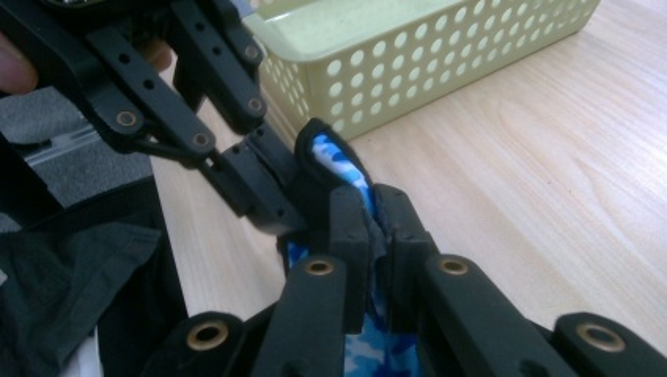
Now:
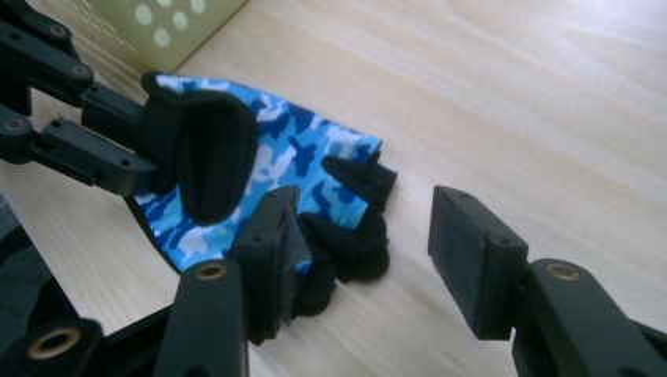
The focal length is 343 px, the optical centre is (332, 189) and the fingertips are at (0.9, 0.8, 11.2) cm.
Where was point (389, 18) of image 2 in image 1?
[534, 183]
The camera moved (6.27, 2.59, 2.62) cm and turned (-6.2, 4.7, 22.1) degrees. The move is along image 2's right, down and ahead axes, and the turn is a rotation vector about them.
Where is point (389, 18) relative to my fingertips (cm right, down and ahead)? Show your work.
Match in image 1: (534, 183)
Lens distortion: small
With the camera's turn undone = (534, 183) rotated by (6.2, -4.7, -22.1) degrees = (478, 79)
Parallax in x = 478 - 389 = 89 px
Pixels from centre = 478 - 332 = 146 px
Depth = (focal length * move right - pixels from centre * move ahead) / parallax = (343 * 6.27 - 146 * 2.62) / 89 = (2150.61 - 382.52) / 89 = 1768.09 / 89 = 19.9 cm
Right of the camera: about 3.4 cm
Down from the camera: about -10.1 cm
Offset = (right, down, depth) - fingertips = (3.4, -10.1, 19.9) - (0.9, 0.8, 11.2) = (2.5, -10.9, 8.7) cm
Between the fingers? no
